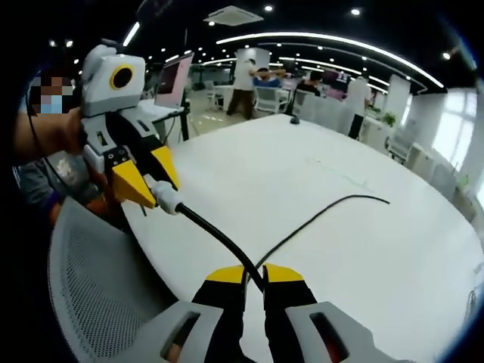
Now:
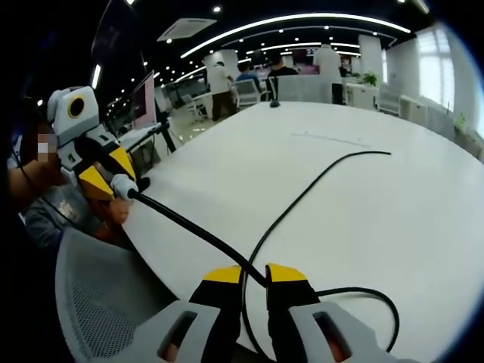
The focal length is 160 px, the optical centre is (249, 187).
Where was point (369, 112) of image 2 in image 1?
[380, 155]
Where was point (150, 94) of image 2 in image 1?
[181, 76]
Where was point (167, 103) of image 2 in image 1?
[188, 82]
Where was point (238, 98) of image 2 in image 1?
[258, 101]
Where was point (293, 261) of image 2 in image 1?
hidden
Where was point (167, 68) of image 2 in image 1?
[199, 49]
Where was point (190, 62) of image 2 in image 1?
[223, 50]
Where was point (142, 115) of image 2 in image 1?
[166, 93]
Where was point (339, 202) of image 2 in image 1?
[334, 239]
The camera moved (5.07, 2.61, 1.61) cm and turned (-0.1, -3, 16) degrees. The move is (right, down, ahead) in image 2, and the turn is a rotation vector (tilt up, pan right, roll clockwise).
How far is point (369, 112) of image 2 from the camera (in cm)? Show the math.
In image 1: (380, 155)
Lens distortion: too large to triangulate
Depth ≈ 70.4 cm
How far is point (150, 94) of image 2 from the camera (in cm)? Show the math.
In image 1: (181, 76)
Lens distortion: too large to triangulate
Depth ≈ 48.0 cm
